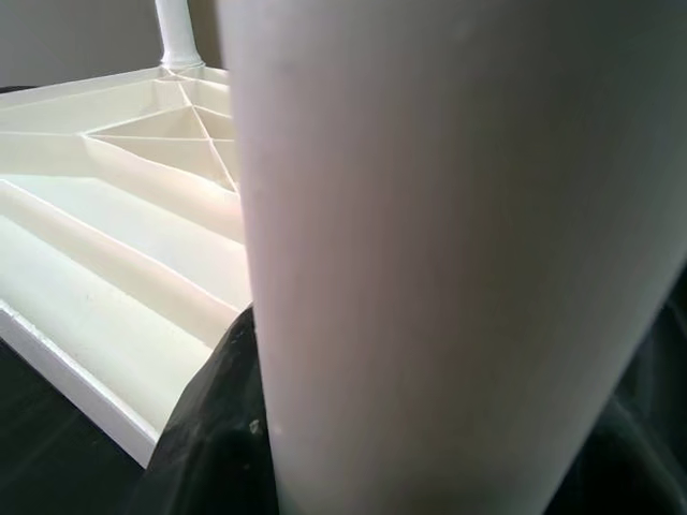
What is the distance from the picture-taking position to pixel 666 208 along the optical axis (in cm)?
5.0

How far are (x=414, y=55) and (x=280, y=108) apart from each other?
17 mm

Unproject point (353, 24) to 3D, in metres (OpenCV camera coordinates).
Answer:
(0.001, -0.023, 0.043)

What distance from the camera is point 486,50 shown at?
0.042 metres

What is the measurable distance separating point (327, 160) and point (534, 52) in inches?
0.94

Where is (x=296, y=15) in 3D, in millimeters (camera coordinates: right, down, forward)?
(-5, -25, 45)

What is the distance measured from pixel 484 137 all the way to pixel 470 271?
0.016 m

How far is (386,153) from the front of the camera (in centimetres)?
4.8

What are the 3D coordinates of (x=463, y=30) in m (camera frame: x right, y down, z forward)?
(0.011, -0.021, 0.041)

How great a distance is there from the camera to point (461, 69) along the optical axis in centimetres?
4.3

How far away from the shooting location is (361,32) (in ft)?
0.144

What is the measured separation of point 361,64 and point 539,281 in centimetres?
3.2

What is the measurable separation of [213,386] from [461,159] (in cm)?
4.5

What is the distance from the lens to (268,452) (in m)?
0.059

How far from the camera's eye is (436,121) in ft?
0.150

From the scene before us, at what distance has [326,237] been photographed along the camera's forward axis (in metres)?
0.055

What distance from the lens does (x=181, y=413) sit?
0.201ft
